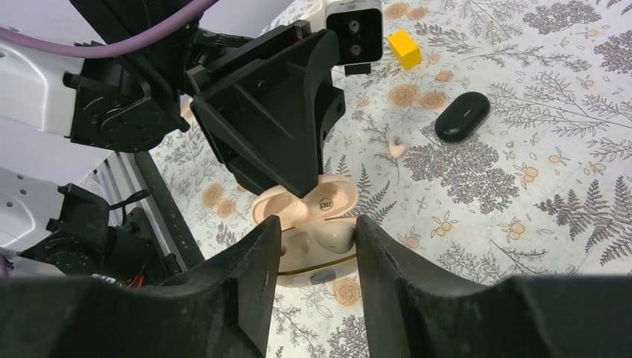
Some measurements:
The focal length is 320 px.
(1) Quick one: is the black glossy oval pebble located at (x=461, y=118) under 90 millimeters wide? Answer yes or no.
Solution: yes
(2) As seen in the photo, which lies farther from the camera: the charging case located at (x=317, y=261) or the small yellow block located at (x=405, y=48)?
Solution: The small yellow block is farther.
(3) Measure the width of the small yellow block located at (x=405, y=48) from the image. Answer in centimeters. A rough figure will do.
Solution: It measures about 3 centimeters.
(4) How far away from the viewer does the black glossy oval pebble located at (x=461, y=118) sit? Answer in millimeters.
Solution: 342 millimeters.
